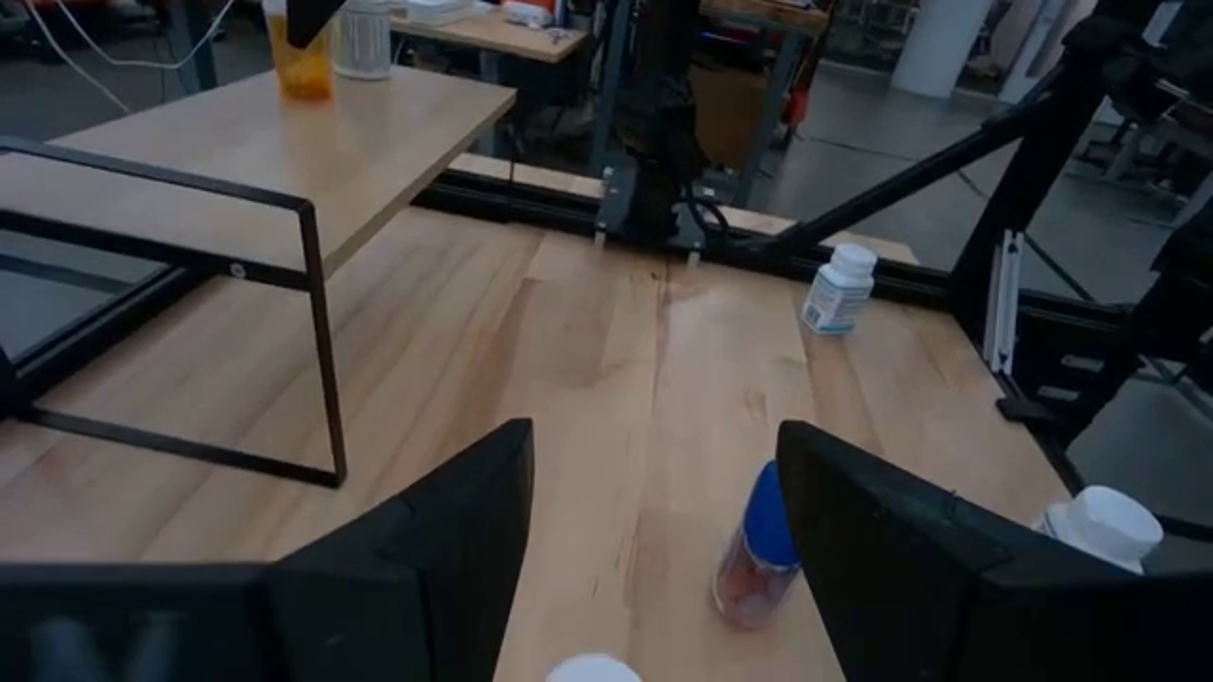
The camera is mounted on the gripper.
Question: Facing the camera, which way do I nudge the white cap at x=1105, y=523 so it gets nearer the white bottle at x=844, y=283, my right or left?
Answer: right

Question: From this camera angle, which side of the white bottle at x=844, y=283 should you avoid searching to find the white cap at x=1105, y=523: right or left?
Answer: left

